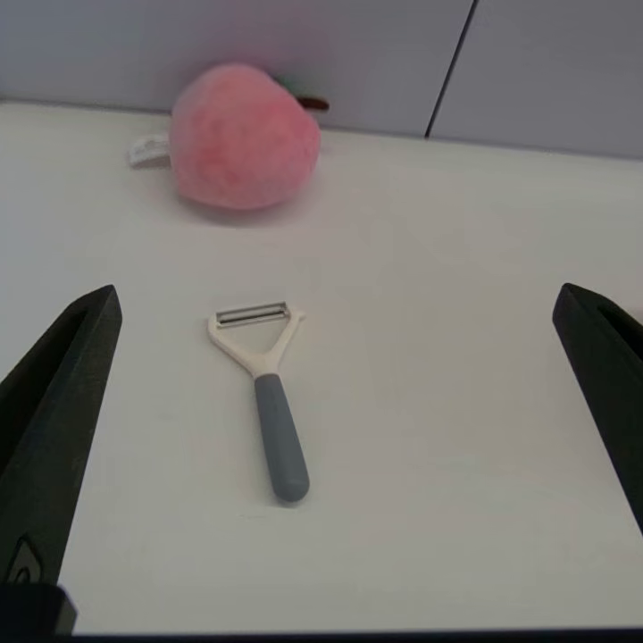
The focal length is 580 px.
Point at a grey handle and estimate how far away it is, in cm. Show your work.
Location: (279, 431)
Edges: (267, 374), (294, 501)
Size in the image = √((294 − 267)² + (501 − 374)²) = 130 px
True size ≈ 8.8 cm
Depth = focal length × true size ÷ size in the image = 580 × 8.8 ÷ 130 = 39.3 cm
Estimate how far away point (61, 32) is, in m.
0.459
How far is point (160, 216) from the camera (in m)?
0.473
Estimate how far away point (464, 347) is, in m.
0.437
